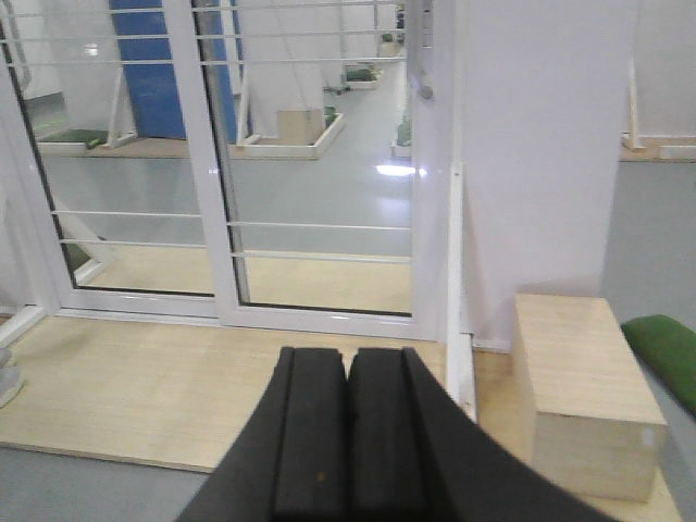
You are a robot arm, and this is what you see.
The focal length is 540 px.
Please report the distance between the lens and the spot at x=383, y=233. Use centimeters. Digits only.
161.6

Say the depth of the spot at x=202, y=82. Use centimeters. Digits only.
151.2

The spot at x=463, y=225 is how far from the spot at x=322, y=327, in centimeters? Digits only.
57.8

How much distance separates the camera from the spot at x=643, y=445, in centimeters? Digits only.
110.0

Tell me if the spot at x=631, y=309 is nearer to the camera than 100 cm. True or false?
false

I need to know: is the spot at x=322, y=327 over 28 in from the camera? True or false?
true

